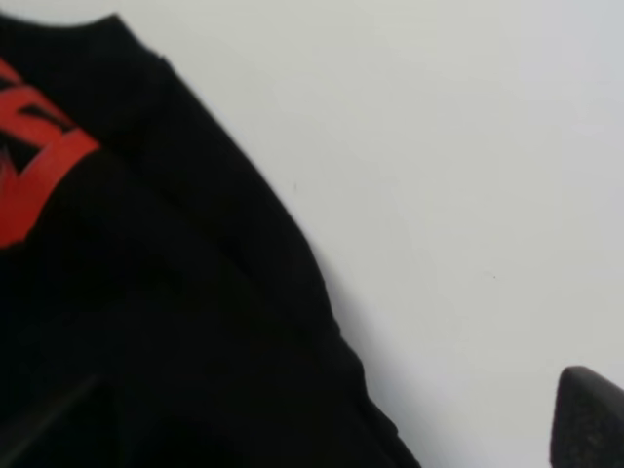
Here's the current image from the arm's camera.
[request] Figure out whether the black cloth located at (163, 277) lies left or right of the hand.
[reply] left
[request] What's the camera's distance to the black cloth? (in cm)
[reply] ~18.5cm
